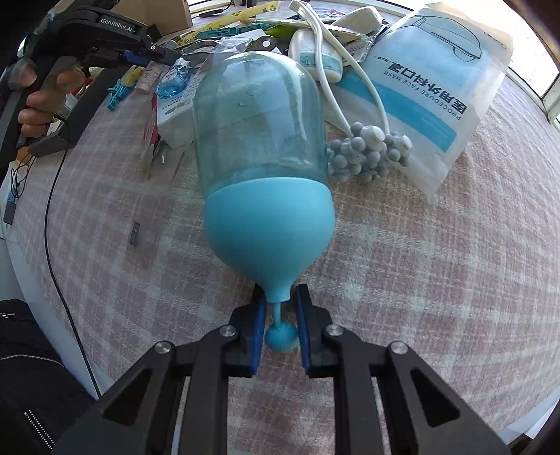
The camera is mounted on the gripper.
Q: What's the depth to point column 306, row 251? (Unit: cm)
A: About 9.0cm
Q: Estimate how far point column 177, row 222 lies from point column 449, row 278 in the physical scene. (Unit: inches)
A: About 8.2in
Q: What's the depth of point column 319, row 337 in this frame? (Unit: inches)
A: About 3.1in
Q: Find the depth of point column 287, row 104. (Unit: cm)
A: About 8.7cm
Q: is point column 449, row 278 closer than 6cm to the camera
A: Nope
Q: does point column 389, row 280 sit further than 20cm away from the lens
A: Nope
